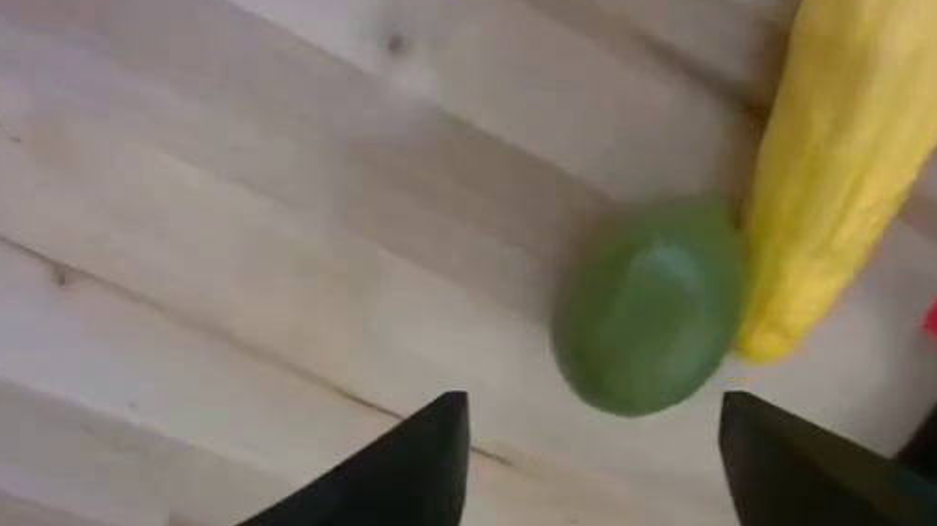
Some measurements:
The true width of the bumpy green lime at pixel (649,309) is 6 cm.
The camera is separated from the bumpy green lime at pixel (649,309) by 15 cm.
